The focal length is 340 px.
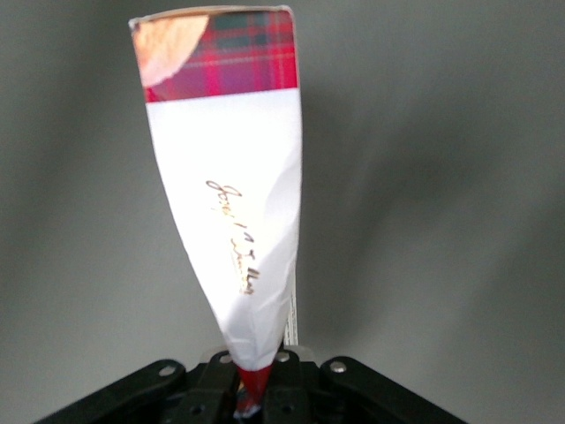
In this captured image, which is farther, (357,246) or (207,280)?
(357,246)

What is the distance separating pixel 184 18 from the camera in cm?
8.6

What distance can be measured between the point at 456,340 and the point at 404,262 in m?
0.086

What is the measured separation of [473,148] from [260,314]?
0.233 meters

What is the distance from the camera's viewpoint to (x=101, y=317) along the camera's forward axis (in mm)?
317

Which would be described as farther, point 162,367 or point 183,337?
point 183,337

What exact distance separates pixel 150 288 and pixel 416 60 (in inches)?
11.31

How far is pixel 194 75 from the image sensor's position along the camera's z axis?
0.295 feet

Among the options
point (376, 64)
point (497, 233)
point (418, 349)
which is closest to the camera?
point (376, 64)

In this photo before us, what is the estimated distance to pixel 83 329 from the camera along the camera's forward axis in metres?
0.321

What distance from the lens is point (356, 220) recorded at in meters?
0.281

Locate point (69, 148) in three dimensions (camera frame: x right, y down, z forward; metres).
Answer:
(-0.181, -0.057, 0.285)

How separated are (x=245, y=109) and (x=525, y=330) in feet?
1.045

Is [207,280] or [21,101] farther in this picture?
[21,101]

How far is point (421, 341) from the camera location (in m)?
0.299

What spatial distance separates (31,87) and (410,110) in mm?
303

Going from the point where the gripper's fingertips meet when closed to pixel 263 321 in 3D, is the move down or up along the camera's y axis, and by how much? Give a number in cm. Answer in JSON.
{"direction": "up", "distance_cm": 2.0}

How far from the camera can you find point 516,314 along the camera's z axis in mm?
288

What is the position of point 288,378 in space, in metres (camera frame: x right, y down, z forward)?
(0.001, 0.050, 0.105)

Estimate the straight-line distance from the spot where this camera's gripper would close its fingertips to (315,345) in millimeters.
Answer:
162

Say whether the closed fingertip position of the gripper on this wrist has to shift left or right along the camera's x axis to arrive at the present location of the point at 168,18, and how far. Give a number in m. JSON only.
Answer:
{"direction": "left", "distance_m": 0.017}

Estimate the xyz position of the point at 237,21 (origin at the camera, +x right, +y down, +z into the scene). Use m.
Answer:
(-0.012, -0.050, 0.088)

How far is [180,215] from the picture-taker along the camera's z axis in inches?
3.94

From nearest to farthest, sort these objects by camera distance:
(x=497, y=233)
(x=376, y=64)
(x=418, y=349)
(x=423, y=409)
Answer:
(x=423, y=409) < (x=376, y=64) < (x=497, y=233) < (x=418, y=349)

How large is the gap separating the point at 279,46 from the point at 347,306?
246 millimetres

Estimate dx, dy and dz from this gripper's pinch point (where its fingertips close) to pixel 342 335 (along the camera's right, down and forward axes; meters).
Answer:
(0.063, 0.053, 0.140)

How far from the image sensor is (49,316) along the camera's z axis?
32.1cm
